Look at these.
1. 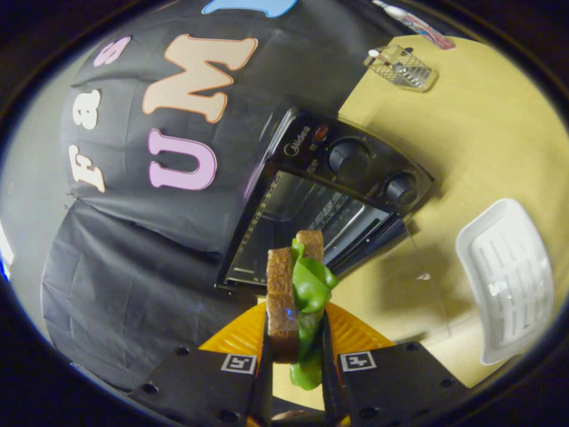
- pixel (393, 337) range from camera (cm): 17.6
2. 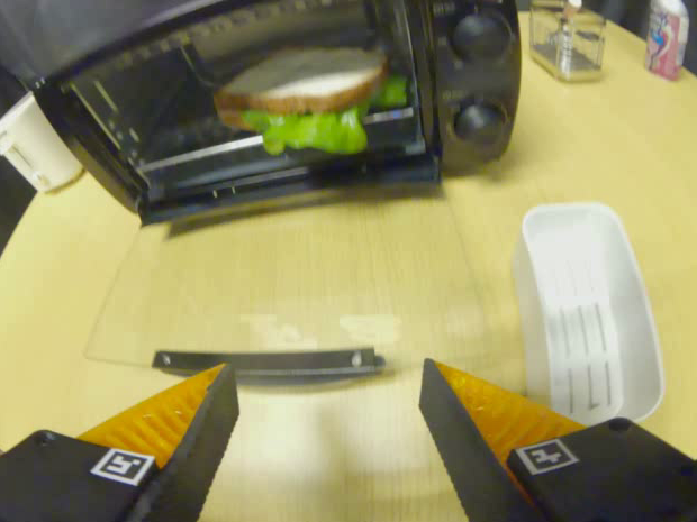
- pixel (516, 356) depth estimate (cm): 20.0
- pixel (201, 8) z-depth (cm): 15.3
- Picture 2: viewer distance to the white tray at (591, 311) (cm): 19.4
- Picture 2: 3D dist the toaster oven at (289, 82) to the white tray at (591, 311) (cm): 26.5
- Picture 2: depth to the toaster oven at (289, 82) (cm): 22.3
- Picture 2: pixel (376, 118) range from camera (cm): 23.9
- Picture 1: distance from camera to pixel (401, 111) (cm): 29.2
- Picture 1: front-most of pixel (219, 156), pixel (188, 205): pixel (219, 156)
